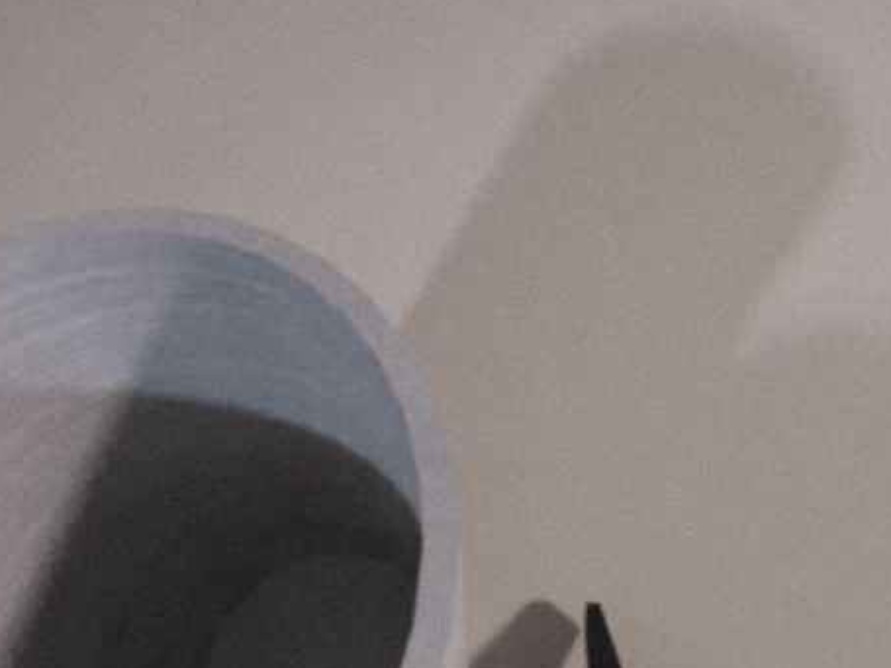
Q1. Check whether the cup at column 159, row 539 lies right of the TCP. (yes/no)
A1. no

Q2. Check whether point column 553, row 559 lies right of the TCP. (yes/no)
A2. yes

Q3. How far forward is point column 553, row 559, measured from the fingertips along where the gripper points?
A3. around 1.3 centimetres

